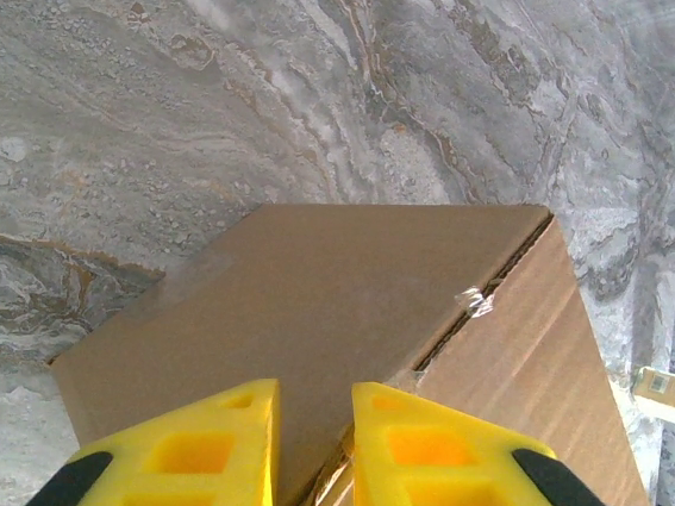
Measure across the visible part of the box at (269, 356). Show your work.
Real size ≈ 20.8 cm
Edges: (60, 356), (600, 358)
Apparent size = sqrt((600 - 60)^2 + (358 - 356)^2) = 540 px
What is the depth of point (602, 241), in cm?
48.4
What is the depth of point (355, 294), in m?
0.130
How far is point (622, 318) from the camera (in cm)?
52.1
